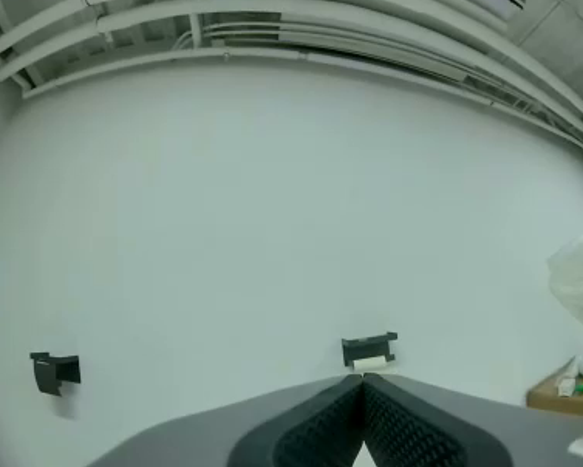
the camera and the spot at (x=203, y=365) less than 200 centimeters apart? yep
In terms of distance to the camera, which is greater: the spot at (x=320, y=95) or the spot at (x=475, y=340)? the spot at (x=320, y=95)
Tell which is farther away: the spot at (x=449, y=354) or the spot at (x=466, y=130). the spot at (x=466, y=130)
camera to the holder at (x=368, y=348) distance pls 66.1 centimeters
Can you tell how far the spot at (x=571, y=361) is from the camera? 56.5 centimeters
